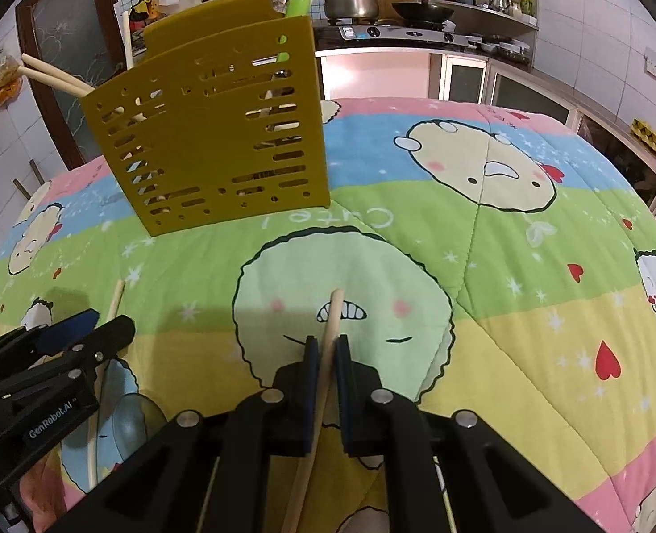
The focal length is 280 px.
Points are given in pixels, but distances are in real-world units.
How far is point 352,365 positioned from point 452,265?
91 millimetres

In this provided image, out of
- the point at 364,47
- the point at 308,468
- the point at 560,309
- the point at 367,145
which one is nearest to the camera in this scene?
the point at 308,468

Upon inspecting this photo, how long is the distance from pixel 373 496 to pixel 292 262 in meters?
0.128

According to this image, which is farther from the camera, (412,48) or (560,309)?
(412,48)

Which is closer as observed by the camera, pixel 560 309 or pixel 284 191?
pixel 560 309

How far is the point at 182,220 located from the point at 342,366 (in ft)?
0.540

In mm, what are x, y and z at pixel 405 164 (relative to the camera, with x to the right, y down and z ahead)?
(64, -84, 210)

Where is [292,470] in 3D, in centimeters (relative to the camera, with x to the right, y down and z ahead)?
(-1.5, 8.6, 9.2)

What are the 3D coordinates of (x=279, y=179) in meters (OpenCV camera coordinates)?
(-0.032, -0.057, 0.174)

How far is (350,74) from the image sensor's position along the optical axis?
2.998 feet

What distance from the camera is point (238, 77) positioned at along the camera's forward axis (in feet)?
0.383

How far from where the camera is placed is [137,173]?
149 mm

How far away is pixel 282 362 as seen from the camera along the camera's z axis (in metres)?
0.122

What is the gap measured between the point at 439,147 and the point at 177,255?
23.6 cm

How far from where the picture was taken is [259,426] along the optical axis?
2.34 inches

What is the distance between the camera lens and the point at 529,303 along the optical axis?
12.4cm

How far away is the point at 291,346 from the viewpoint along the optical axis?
0.127 metres

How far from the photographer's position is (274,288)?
0.481 ft

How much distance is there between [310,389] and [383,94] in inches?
50.41

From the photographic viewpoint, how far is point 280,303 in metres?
0.141

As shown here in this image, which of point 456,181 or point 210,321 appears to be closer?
point 210,321

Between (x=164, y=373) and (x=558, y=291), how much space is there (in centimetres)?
23.1

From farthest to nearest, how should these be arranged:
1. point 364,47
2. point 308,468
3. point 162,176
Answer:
point 364,47 > point 162,176 > point 308,468
